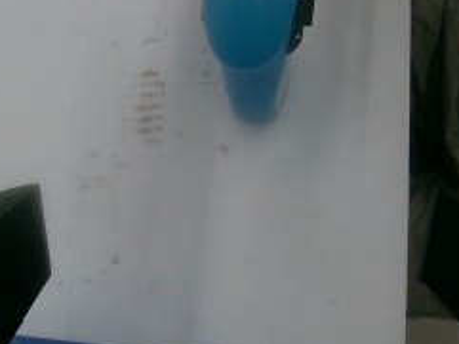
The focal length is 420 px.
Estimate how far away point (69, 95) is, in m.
0.407
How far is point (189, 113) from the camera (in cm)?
39.1
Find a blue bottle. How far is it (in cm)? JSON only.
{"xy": [248, 0], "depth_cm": 21.8}
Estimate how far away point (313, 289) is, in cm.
36.2
